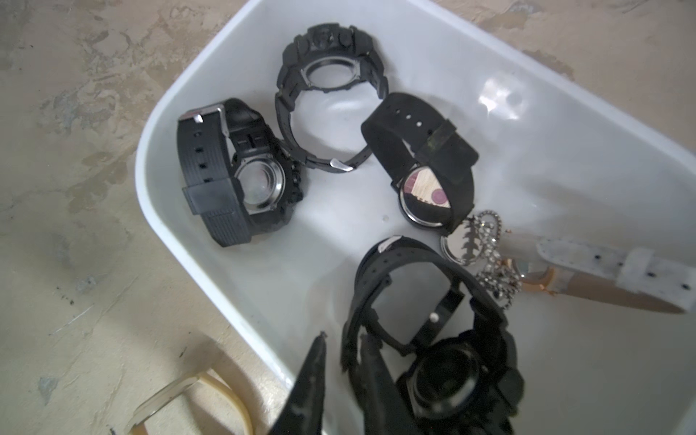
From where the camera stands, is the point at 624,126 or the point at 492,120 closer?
the point at 624,126

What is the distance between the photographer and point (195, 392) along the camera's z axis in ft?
0.544

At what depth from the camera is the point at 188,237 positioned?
0.121m

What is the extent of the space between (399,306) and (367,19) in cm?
16.5

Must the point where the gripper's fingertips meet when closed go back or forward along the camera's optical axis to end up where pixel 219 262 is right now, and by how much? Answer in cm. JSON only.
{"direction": "forward", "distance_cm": 2.7}

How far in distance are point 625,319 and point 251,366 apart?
9.13 inches

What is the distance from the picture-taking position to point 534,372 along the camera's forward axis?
0.471ft

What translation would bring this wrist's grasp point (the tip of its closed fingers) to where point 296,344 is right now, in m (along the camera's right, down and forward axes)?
(-0.023, 0.007, 0.021)

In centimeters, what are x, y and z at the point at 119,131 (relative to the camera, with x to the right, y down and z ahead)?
(-19.8, -6.9, 21.5)

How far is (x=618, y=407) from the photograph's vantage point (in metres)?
0.136

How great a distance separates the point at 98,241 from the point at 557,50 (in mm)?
380

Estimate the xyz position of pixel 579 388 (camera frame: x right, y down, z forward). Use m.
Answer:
(0.135, 0.093, 0.140)

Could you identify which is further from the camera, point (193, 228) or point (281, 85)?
point (281, 85)

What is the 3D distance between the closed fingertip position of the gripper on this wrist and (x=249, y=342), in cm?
4.0

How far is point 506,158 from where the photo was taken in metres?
0.151

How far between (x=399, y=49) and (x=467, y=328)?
0.163 metres

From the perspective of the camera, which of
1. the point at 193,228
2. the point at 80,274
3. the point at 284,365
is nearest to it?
the point at 284,365

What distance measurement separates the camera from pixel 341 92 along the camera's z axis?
191 mm

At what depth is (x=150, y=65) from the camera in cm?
22.5

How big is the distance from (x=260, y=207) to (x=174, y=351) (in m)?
0.115

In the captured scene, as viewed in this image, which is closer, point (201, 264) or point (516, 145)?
point (201, 264)

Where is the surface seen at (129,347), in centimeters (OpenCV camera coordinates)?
(-15.5, 8.9, 17.7)

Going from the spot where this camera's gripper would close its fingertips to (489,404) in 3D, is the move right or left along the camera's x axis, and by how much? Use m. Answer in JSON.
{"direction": "right", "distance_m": 0.060}

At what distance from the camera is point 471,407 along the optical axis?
103 millimetres

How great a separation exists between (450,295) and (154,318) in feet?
0.664

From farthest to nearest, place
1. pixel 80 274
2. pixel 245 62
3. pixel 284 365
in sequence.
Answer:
1. pixel 80 274
2. pixel 245 62
3. pixel 284 365

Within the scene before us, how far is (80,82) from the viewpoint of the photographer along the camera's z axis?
231 millimetres
